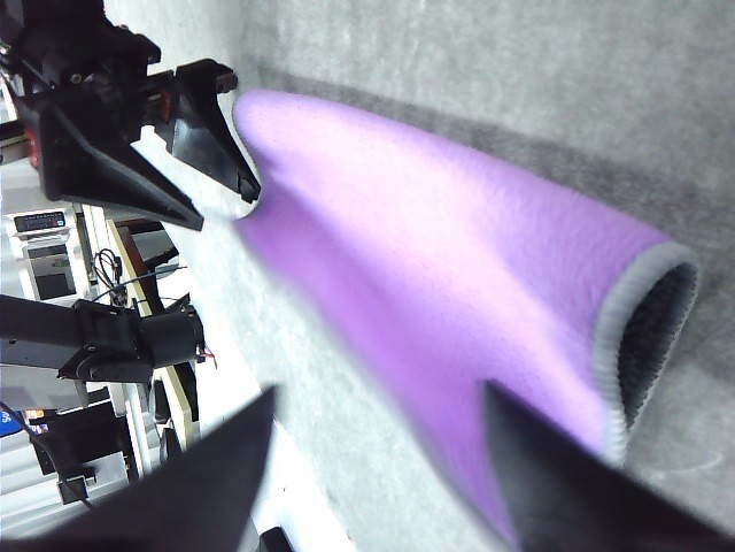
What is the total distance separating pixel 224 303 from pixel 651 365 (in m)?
0.433

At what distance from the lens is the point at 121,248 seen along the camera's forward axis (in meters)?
1.411

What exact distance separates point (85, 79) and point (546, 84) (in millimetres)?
235

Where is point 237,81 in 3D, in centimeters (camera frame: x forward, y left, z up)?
(34.8, 9.3, 12.9)

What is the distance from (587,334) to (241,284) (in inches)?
14.09

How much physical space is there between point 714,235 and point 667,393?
4.2 centimetres

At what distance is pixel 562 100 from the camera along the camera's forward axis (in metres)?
0.139

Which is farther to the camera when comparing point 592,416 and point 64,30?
point 64,30

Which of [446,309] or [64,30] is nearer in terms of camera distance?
[446,309]

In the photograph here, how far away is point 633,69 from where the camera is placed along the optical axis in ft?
0.397

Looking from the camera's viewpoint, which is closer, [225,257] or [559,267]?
[559,267]

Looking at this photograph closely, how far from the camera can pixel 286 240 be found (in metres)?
0.300

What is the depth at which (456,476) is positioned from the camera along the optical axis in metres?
0.210

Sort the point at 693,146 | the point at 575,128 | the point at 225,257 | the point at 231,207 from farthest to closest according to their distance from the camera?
the point at 225,257, the point at 231,207, the point at 575,128, the point at 693,146

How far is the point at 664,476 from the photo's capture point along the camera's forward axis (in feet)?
0.442

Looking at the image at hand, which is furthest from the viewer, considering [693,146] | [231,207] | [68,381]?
[68,381]

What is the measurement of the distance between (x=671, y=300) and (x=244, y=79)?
297mm

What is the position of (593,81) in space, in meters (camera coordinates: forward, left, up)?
(0.130, -0.054, 0.048)

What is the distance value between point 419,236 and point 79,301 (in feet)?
1.694

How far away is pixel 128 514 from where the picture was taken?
0.234 ft

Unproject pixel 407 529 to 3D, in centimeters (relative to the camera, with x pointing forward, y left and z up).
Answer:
(26.5, -1.5, -13.0)

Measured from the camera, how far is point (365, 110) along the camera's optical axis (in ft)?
0.722

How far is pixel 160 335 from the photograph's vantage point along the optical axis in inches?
23.79
